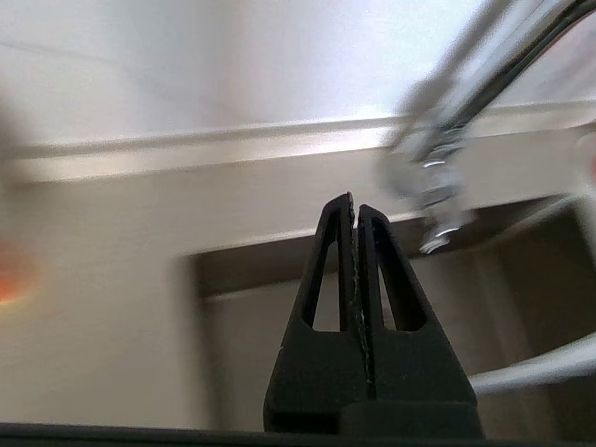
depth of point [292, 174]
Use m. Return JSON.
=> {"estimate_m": 0.424}
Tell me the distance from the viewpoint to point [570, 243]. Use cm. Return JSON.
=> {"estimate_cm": 51.3}
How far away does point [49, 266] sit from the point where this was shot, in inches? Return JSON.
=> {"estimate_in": 15.0}
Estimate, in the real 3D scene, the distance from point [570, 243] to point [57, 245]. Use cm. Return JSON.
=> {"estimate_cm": 59.9}
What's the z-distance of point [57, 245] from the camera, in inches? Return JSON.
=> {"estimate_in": 15.2}
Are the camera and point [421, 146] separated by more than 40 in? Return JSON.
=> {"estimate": false}
